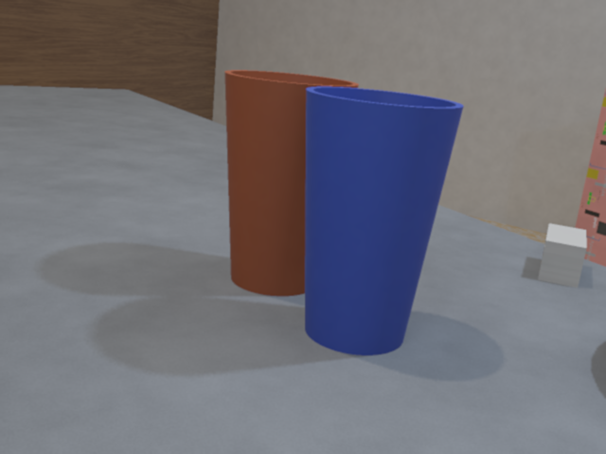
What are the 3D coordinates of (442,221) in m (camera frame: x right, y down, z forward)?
(0.108, -0.004, 0.525)

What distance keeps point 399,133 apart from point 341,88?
2.41 inches

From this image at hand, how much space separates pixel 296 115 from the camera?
31.3 cm

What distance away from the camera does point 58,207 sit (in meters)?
0.462

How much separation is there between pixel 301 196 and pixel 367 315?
0.074m

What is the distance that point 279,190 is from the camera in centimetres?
32.7

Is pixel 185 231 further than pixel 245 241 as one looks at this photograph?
Yes

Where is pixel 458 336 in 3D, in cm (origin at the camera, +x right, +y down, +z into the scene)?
(7.4, 5.2, 32.2)

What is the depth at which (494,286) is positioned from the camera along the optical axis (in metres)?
0.395

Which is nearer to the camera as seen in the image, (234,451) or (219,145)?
(234,451)

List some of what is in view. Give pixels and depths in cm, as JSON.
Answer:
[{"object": "block", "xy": [563, 255], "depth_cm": 40.5}]

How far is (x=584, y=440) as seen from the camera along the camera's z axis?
0.246 meters

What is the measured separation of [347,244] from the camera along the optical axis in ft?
0.907

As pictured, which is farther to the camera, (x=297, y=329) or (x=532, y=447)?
(x=297, y=329)

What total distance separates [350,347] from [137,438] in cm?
10.5

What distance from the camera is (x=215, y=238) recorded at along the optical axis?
0.430m

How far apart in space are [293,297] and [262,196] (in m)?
0.057

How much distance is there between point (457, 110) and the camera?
26.8 centimetres
